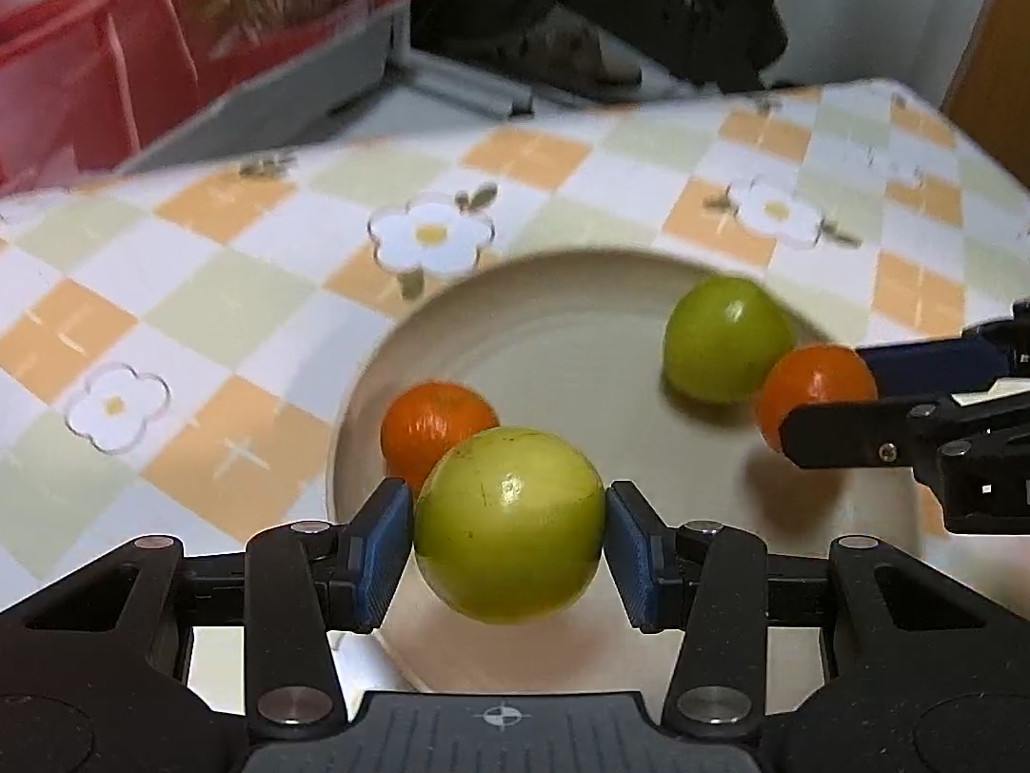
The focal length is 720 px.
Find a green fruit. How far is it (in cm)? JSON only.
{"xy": [509, 510], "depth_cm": 13.6}
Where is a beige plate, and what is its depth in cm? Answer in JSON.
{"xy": [557, 339], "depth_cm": 27.3}
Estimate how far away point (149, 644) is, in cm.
6.8
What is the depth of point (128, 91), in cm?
75.1
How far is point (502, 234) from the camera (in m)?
0.33
